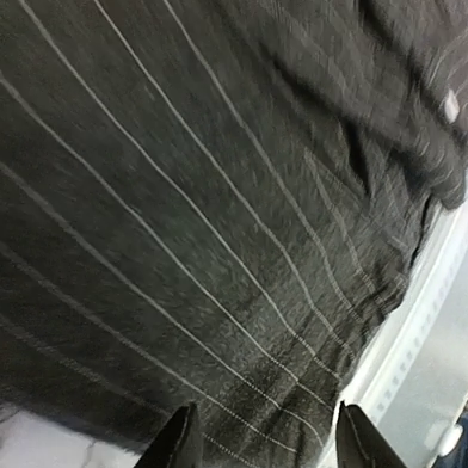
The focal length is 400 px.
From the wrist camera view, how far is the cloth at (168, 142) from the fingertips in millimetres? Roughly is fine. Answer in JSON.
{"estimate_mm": 72}
